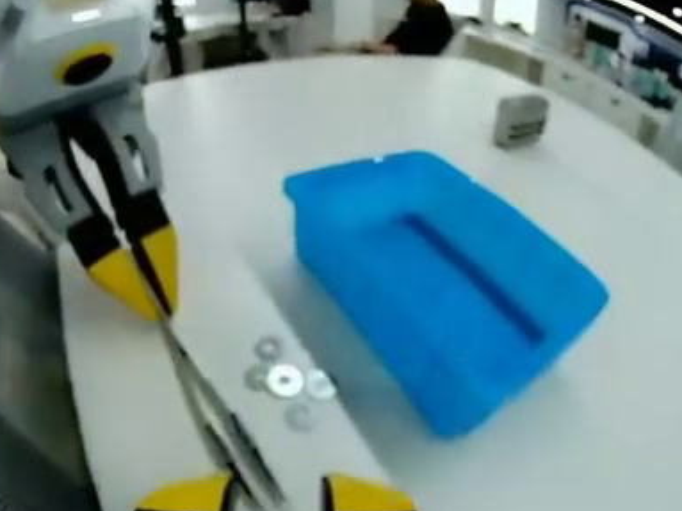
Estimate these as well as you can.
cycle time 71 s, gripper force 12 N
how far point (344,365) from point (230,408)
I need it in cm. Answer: Around 6.1 cm
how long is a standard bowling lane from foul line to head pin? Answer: It's 60 feet, about 18.3 m.
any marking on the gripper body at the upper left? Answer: Yes, there's a dark oval with a yellow ring around it.
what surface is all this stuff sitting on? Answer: It's sitting on a white tabletop.
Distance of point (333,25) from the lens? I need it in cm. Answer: Around 376.2 cm
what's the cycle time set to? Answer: The cycle time is 71 s.
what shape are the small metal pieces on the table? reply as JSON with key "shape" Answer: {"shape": "flat round discs"}
